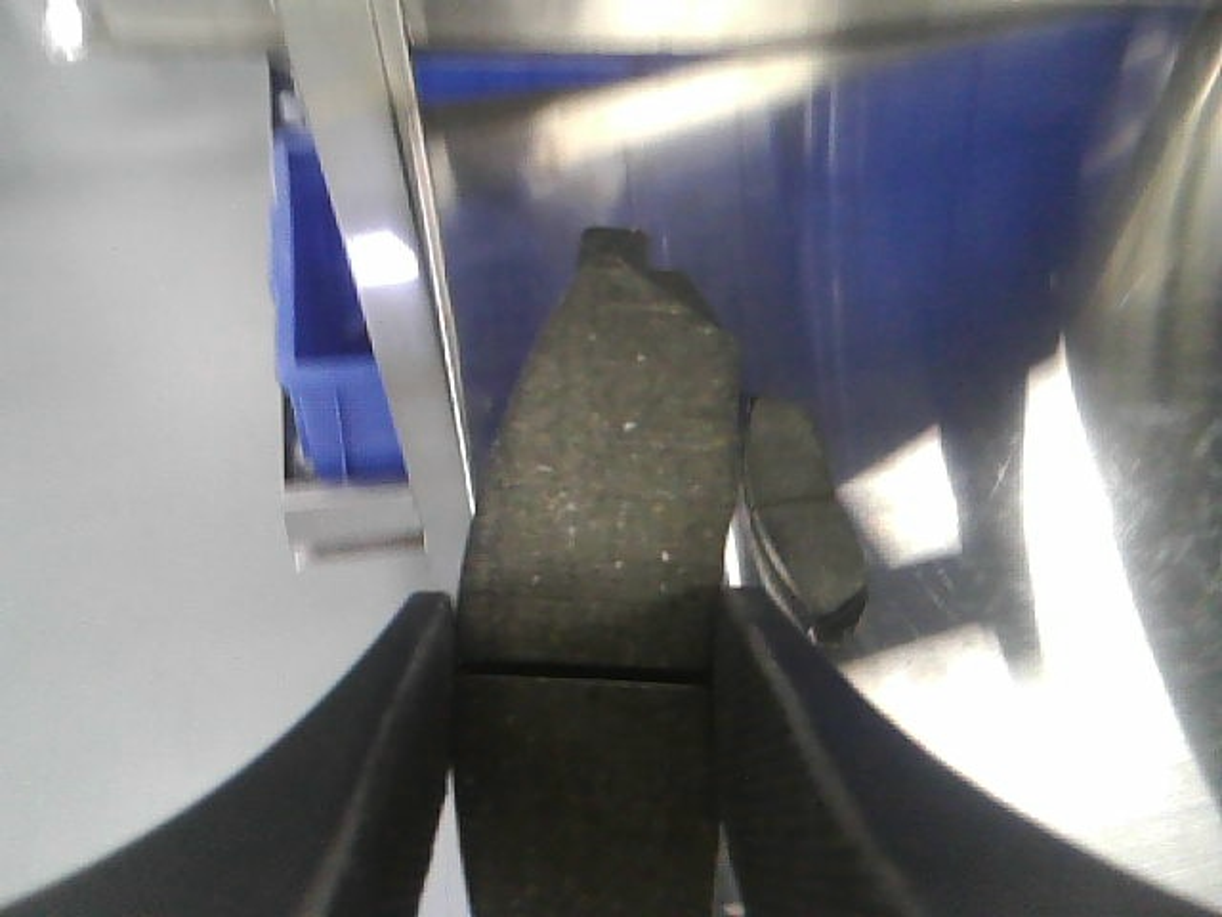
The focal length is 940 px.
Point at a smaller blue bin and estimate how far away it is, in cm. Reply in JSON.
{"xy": [325, 373], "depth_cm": 81.2}
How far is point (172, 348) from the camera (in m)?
1.53
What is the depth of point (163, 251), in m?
1.68
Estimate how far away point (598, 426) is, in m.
0.13
